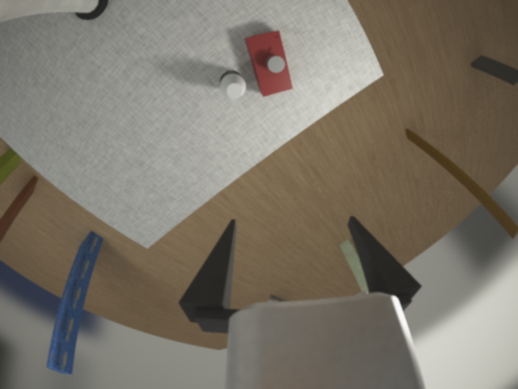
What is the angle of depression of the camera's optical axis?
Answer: 50°.
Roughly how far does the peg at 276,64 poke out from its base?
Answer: 2.7 cm.
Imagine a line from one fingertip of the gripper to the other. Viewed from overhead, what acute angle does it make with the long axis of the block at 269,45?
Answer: 76°.
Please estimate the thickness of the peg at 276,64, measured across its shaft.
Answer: 3.8 cm.
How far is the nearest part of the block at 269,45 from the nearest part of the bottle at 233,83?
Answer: 3.4 cm.
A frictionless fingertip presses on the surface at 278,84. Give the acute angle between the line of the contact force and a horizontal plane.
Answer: 90°.
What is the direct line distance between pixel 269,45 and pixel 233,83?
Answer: 13.9 cm.
